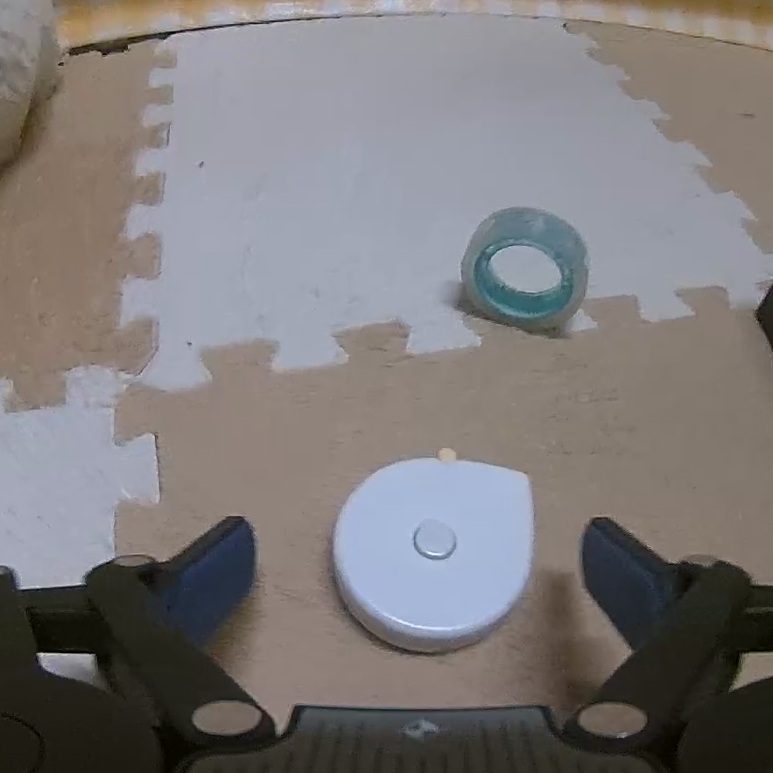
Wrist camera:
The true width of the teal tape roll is 4.2 centimeters.
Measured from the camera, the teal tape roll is 20.8 centimeters away.
